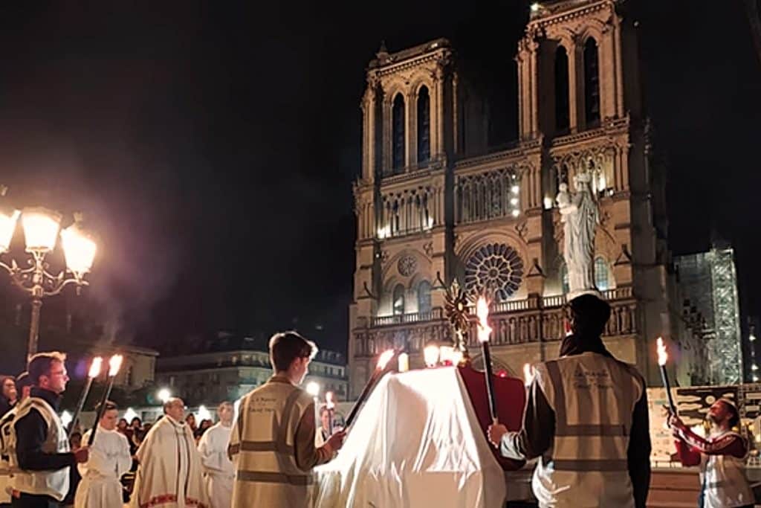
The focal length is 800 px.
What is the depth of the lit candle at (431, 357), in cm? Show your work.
Edge pixels: (431, 344), (431, 367)
Real size: about 20.6 cm
Size in the image = 367 - 344 = 23 px
Distance from the camera = focal length * real size / size in the image = 800 * 20.6 / 23 = 716.5 cm
